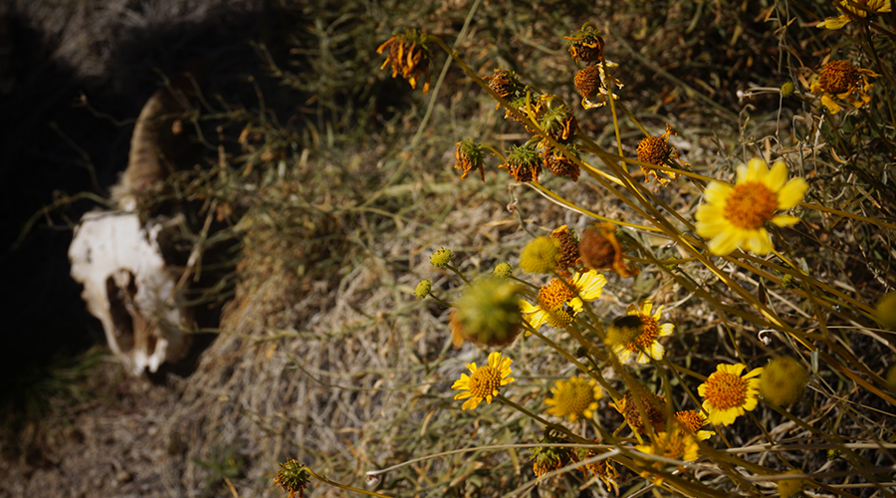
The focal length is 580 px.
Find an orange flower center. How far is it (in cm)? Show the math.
Pixel: (750, 205)
Edges: (726, 218), (774, 193)
Span in pixels = sqrt((774 - 726)**2 + (218 - 193)**2) = 54 px
Physical span ~ 1.7 cm
Depth = focal length * physical span / span in pixels = 580 * 1.7 / 54 = 18.3 cm
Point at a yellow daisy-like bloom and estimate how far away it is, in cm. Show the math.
Pixel: (749, 208)
Edges: (705, 237), (801, 178)
Span in pixels = sqrt((801 - 705)**2 + (237 - 178)**2) = 113 px
Physical span ~ 3.7 cm
Depth = focal length * physical span / span in pixels = 580 * 3.7 / 113 = 19.0 cm
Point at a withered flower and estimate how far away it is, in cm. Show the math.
Pixel: (843, 85)
Edges: (809, 88), (879, 76)
Span in pixels = sqrt((879 - 809)**2 + (88 - 76)**2) = 71 px
Physical span ~ 3.1 cm
Depth = focal length * physical span / span in pixels = 580 * 3.1 / 71 = 25.3 cm
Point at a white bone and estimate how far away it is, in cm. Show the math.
Pixel: (130, 289)
Edges: (95, 211), (162, 361)
Span in pixels = sqrt((162 - 95)**2 + (361 - 211)**2) = 164 px
Physical span ~ 19.2 cm
Depth = focal length * physical span / span in pixels = 580 * 19.2 / 164 = 67.9 cm
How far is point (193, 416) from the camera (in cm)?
63.4
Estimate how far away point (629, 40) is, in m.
0.510
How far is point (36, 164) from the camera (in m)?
0.869
